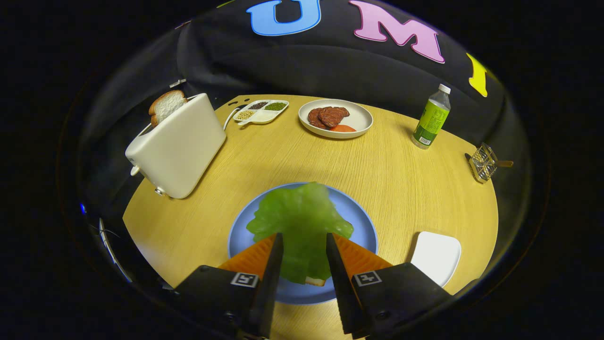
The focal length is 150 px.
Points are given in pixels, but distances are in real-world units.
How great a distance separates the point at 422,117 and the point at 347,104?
0.786 ft

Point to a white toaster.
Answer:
[177, 146]

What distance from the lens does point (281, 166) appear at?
30.2 cm

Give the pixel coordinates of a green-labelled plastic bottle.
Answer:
(431, 118)

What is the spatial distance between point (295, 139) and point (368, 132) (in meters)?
0.19

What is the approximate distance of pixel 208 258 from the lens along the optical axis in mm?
180

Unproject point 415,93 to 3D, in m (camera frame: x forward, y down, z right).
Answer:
(0.398, -0.367, 0.424)

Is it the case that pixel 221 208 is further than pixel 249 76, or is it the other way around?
pixel 249 76

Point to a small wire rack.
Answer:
(483, 162)

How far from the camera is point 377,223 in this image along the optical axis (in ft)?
0.71

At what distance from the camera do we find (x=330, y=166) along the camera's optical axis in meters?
0.30

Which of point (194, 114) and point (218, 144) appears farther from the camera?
point (218, 144)

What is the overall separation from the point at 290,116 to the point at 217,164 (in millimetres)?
263

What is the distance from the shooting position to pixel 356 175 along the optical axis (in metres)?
0.28

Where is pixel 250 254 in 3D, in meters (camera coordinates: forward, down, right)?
(0.099, 0.068, -0.042)

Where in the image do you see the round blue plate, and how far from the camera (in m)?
(361, 227), 0.199 m

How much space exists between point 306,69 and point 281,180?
1.711 feet

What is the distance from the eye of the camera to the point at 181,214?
22.8 centimetres

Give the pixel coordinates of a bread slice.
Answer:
(166,106)

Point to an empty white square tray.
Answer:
(436,258)

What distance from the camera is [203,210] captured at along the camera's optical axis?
9.36 inches

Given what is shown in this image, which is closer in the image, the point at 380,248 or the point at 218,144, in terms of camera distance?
the point at 380,248

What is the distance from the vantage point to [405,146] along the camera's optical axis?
1.091ft
